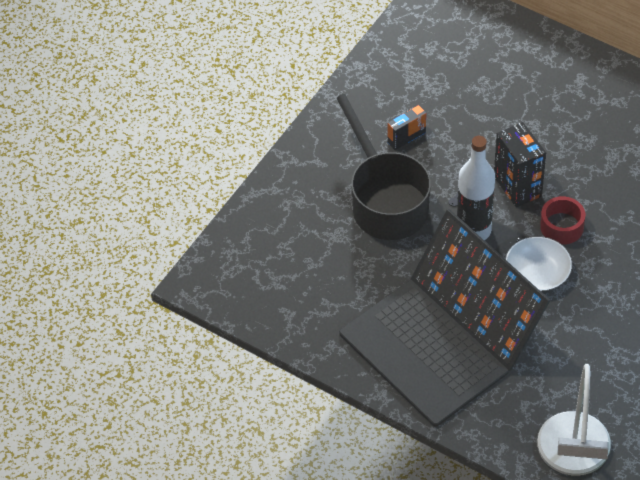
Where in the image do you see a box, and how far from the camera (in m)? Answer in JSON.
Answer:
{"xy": [406, 127], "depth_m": 5.122}

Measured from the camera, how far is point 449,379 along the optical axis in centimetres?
478.1

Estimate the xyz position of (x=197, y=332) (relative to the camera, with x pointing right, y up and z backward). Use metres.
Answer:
(-0.315, -0.238, -5.972)

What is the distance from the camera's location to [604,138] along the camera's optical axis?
16.963 ft

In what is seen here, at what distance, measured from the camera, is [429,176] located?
4994mm

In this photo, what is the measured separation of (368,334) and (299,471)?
957 millimetres

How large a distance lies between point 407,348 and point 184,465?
109.5 centimetres

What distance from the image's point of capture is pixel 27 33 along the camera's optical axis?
21.634 ft

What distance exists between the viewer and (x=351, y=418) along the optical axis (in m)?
5.810

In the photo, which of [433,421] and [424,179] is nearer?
[433,421]

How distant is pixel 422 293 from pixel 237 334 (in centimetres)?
40.1

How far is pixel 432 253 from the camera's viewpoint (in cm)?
488.5

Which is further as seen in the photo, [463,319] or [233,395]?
[233,395]

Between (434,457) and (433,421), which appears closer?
(433,421)

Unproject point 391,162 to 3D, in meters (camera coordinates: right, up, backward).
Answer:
(0.156, 0.169, -5.058)

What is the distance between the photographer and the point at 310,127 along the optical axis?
5.203 metres

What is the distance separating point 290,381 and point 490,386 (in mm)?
1179

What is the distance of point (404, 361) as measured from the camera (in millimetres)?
4811
